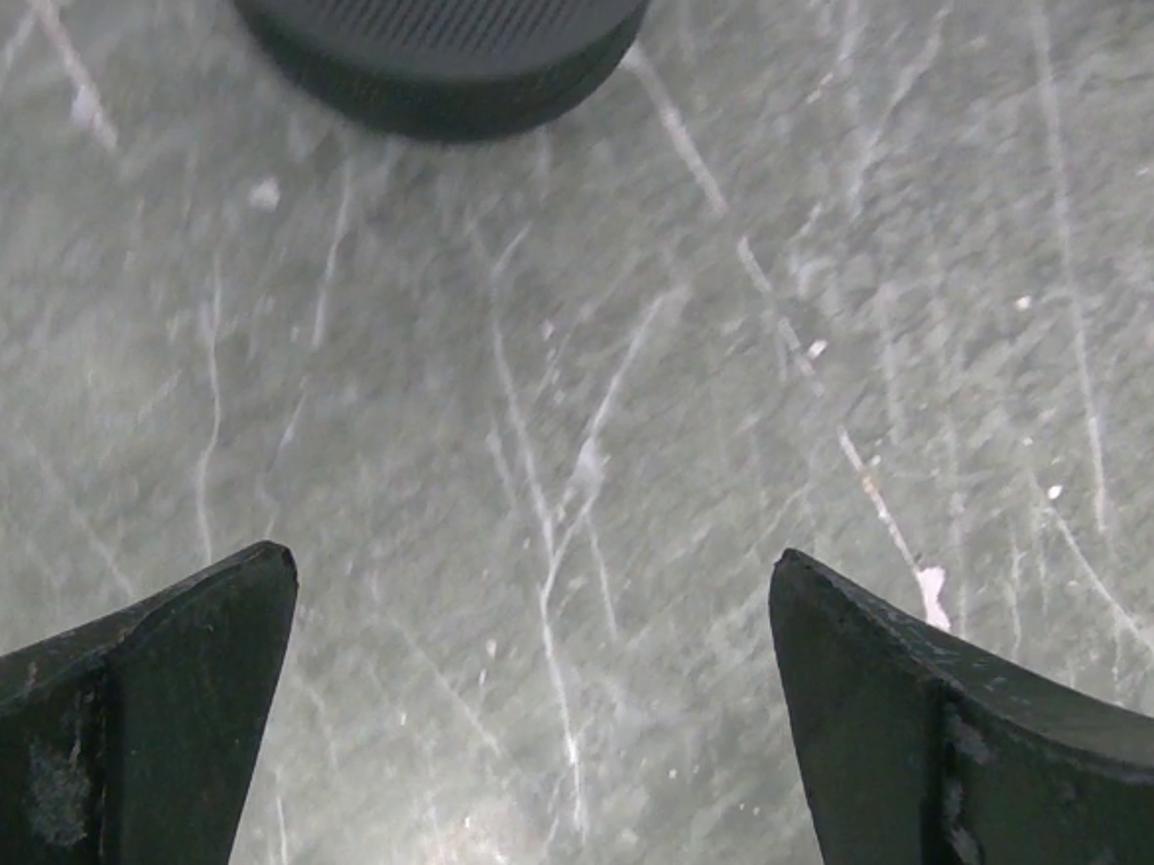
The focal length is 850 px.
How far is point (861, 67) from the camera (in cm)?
41.0
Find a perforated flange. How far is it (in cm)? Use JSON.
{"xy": [451, 62], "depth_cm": 31.5}
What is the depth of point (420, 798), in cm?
37.3
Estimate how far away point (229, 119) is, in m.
0.37
